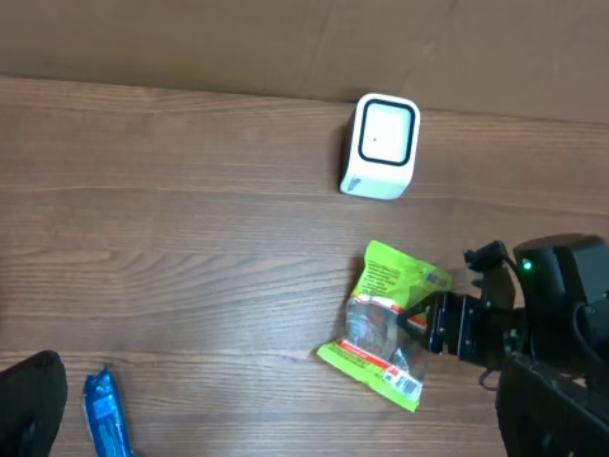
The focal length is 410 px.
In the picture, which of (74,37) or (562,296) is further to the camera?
(74,37)

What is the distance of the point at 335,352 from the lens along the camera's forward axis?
517 mm

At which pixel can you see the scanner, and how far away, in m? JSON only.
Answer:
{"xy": [382, 146], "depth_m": 0.557}

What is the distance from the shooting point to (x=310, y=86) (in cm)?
62.7

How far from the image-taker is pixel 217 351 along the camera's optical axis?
500mm

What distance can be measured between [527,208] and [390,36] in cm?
34.1

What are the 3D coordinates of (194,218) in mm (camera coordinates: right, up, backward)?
(-148, 13, -547)

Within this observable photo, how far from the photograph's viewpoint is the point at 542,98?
67.5 centimetres

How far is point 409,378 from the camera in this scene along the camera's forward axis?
0.523 meters

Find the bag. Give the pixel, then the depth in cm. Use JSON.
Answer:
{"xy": [387, 324], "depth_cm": 53.5}

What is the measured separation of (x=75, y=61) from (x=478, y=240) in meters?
0.633

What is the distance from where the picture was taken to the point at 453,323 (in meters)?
0.445

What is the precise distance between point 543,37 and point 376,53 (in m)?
0.216

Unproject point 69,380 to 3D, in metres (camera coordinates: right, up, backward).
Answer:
(-0.052, -0.034, -0.087)

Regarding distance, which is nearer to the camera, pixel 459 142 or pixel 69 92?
pixel 69 92

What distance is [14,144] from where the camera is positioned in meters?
0.529

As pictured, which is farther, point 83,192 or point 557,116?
point 557,116

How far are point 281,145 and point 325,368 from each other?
0.318 meters

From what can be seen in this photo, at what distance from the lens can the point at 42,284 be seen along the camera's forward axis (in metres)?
0.481
